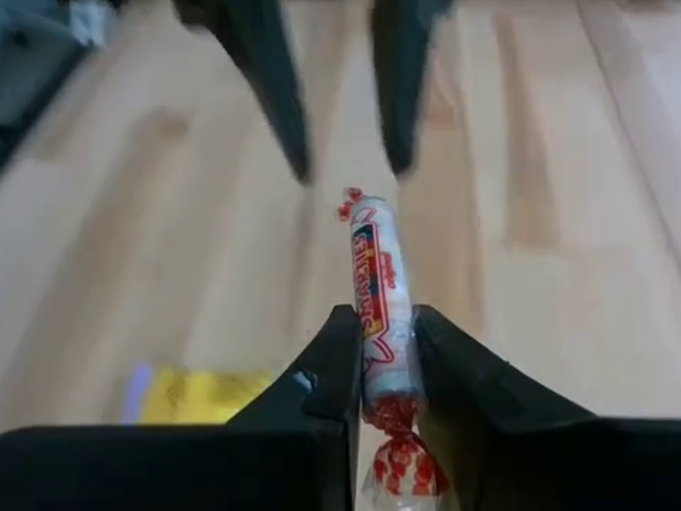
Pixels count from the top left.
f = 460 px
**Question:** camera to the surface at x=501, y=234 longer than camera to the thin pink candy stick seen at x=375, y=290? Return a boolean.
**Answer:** True

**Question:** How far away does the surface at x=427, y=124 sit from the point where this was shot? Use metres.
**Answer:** 0.292 metres.

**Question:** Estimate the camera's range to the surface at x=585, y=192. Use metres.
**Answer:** 0.256 metres.

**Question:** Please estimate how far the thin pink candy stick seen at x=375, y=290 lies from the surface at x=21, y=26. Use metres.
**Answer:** 1.947 metres.

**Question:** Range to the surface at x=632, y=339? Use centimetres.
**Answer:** 20.4 centimetres.

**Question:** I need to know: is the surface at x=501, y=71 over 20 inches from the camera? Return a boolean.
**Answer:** False

